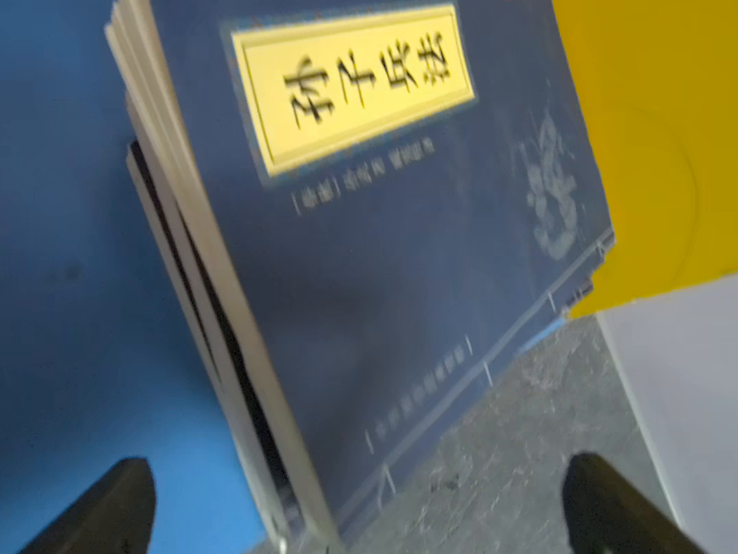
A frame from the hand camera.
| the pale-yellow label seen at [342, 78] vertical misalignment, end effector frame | 2.5 in up |
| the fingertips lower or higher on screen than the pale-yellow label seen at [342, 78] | lower |
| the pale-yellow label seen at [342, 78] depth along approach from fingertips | 2.7 in |
